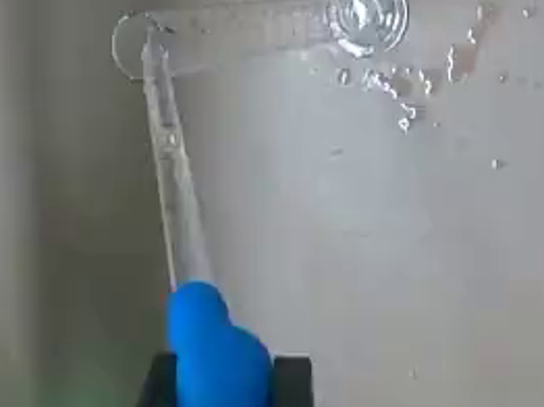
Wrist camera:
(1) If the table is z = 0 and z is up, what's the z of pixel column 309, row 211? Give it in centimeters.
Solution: 0.0
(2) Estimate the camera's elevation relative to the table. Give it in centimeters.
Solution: 50.3
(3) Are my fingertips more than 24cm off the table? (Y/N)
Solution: Y.
